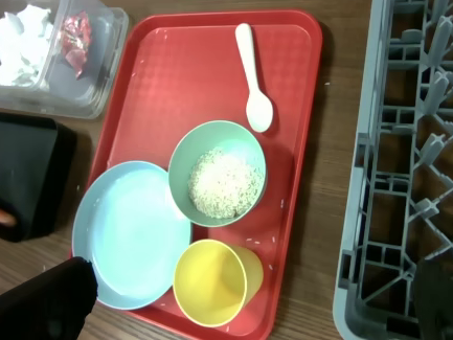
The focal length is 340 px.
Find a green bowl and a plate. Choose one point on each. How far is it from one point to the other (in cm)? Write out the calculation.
Green bowl: at (219, 134), depth ≈ 40.3 cm
Plate: at (131, 233), depth ≈ 44.6 cm
Offset across the image ≈ 17.6 cm
Depth offset = 44.6 - 40.3 = 4.3 cm
Total distance = √(offset across the image² + depth offset²) = √(17.6² + 4.3²) = 18.1 cm
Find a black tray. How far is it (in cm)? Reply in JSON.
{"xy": [21, 181], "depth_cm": 54.2}
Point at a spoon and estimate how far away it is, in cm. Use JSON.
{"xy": [258, 105], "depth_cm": 41.7}
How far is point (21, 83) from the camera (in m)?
0.564
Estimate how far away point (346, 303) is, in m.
0.254
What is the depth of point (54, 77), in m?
0.452
